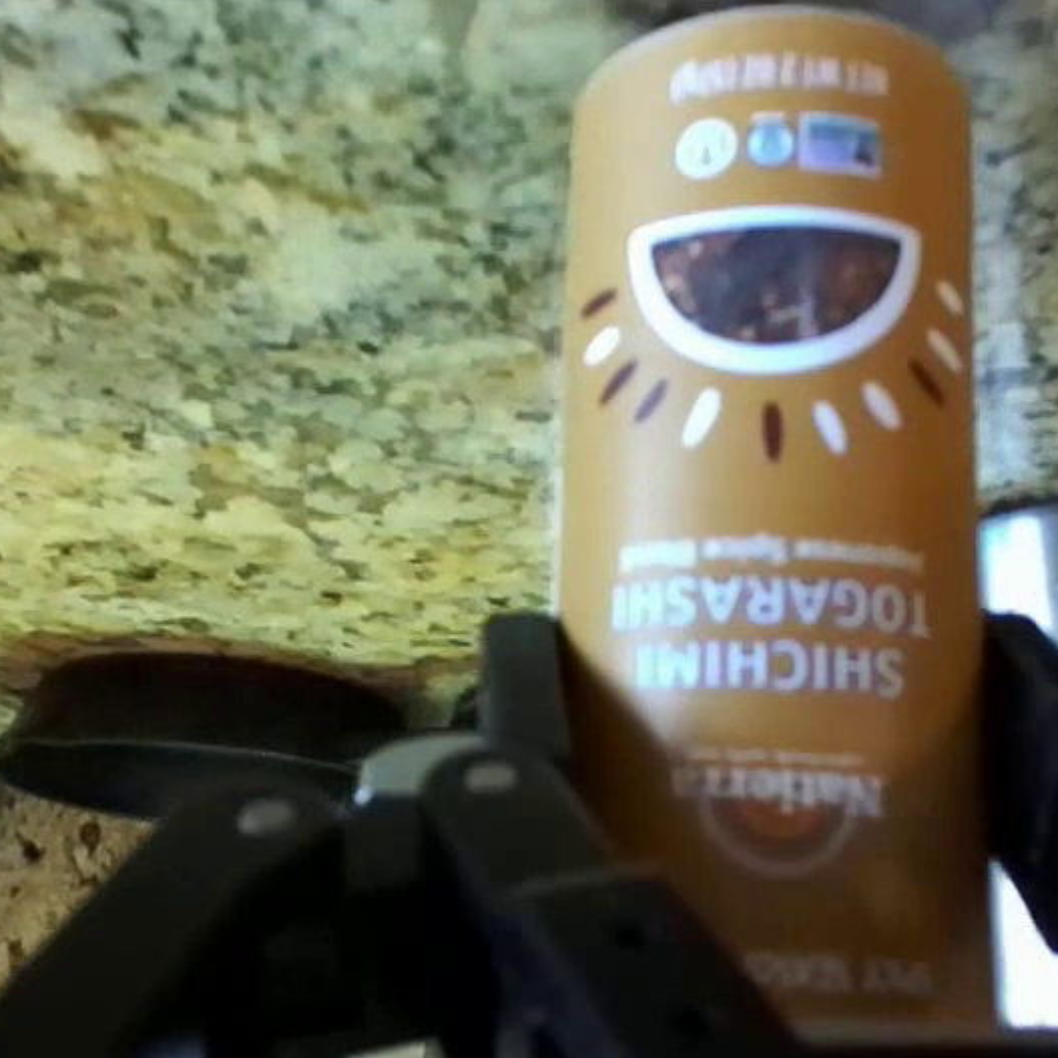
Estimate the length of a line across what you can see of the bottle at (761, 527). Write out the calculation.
Actual size ≈ 4.5 cm
Edges: (556, 535), (977, 519)
Size in pixels = sqrt((977 - 556)^2 + (535 - 519)^2) = 421 px
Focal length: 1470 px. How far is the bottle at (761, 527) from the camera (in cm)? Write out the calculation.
Depth = focal length * actual size / size in pixels = 1470 * 4.5 / 421 = 15.7 cm
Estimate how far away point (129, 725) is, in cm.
46.5
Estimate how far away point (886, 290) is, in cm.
15.4
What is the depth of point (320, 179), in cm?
22.7
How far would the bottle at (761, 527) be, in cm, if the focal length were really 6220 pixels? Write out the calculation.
Depth = focal length * actual size / size in pixels = 6220 * 4.5 / 421 = 66.5 cm
